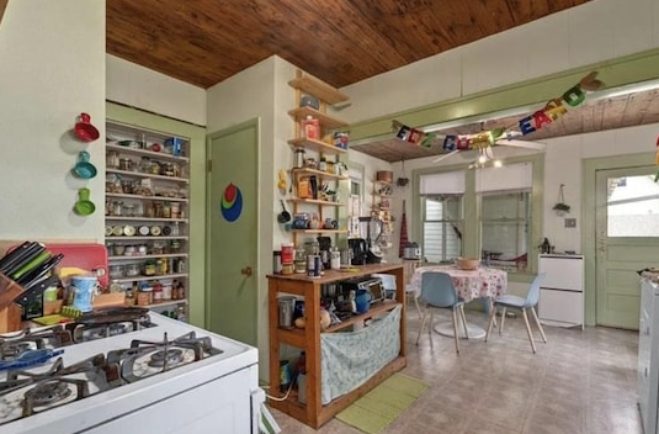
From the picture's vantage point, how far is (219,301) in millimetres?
2912

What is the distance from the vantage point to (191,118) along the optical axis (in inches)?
119

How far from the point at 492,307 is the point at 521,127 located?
2.08 metres

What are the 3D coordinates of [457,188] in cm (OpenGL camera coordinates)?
(205, 45, -516)

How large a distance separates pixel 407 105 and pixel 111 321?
7.84 ft

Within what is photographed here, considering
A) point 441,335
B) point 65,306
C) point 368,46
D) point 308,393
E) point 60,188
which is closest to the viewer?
point 65,306

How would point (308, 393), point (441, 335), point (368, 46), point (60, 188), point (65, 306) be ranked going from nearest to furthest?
point (65, 306) → point (60, 188) → point (308, 393) → point (368, 46) → point (441, 335)

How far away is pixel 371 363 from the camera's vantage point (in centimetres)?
242

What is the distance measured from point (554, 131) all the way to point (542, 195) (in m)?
0.84

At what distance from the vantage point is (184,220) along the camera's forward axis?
298 cm

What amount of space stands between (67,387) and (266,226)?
1.84 metres

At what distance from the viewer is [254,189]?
2.61 meters

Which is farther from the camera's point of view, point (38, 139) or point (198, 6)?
point (198, 6)

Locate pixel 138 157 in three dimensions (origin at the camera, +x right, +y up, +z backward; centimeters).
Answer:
(-165, 51, -292)

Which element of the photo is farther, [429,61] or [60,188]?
[429,61]

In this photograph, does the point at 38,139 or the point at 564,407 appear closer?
the point at 38,139

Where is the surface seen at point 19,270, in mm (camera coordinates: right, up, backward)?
(-1138, -201, -1226)

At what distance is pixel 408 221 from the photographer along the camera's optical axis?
18.4 feet

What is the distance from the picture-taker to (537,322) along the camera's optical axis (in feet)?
10.9

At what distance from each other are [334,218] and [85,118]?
73.5 inches

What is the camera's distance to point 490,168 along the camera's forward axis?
15.6 ft

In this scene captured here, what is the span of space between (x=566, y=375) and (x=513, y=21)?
2.74 meters

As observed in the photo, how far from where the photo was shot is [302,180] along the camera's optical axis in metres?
2.57
